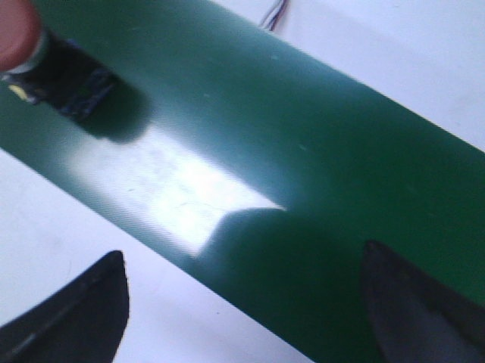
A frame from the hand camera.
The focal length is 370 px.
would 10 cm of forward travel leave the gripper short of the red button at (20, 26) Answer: No
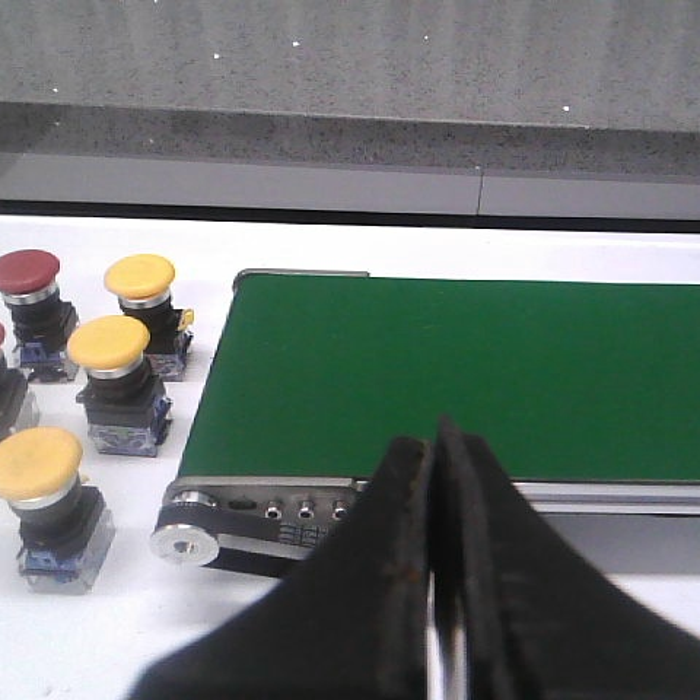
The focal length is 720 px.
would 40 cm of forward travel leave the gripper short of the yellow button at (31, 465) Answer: No
